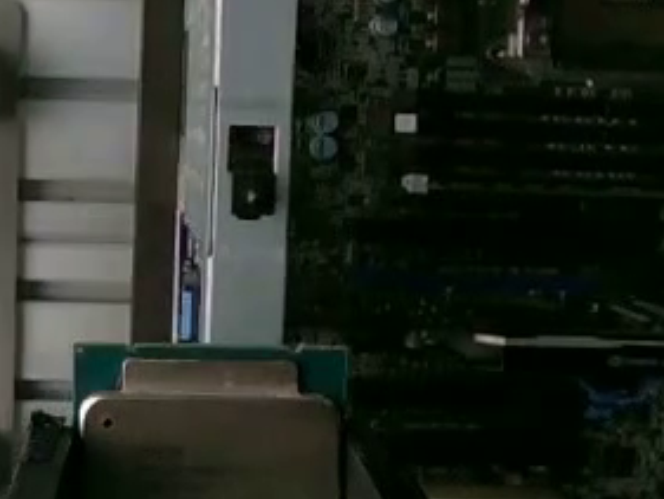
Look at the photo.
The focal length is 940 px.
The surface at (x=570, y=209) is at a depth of 14.8 inches.
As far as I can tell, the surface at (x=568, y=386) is 15.0 inches from the camera.
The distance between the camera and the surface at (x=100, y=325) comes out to 14.3 inches.
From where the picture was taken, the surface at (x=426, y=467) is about 14.9 inches away.
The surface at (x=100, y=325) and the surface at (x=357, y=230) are 4.2 inches apart.
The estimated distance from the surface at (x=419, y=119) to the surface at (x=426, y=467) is 5.2 inches.
